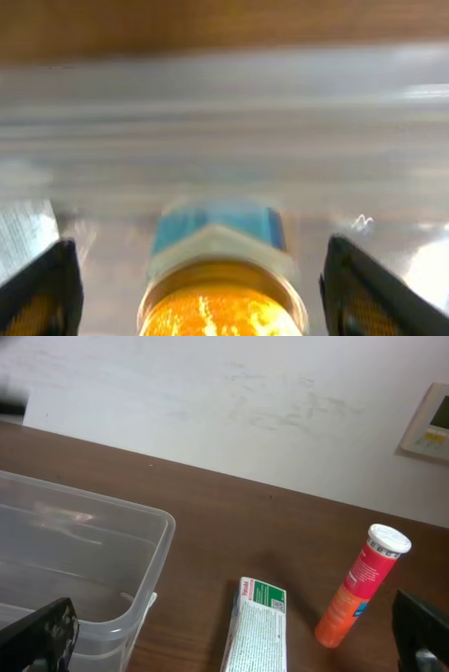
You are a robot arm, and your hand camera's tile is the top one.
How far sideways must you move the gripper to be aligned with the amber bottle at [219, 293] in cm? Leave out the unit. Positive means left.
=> -0.4
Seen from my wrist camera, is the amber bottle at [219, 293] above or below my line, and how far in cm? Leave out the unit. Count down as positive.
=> +0.9
